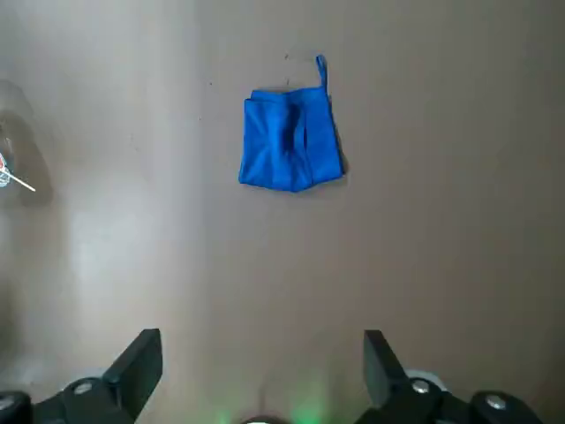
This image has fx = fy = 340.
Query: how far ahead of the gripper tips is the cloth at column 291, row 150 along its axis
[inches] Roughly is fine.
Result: 15 in
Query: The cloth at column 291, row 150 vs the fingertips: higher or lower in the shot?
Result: Higher
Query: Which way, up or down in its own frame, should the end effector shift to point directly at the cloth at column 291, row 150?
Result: Up
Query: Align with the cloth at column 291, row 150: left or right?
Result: Right
